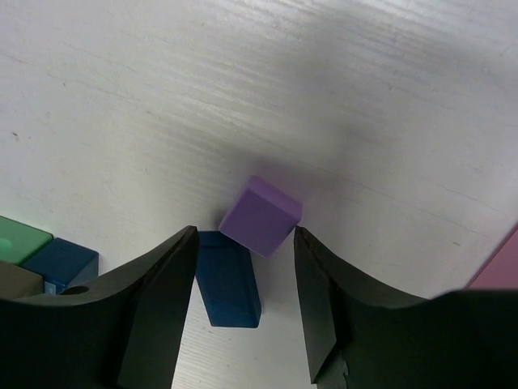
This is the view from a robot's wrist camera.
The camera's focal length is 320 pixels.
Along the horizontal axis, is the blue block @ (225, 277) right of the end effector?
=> No
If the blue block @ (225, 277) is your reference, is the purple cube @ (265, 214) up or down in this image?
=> Up
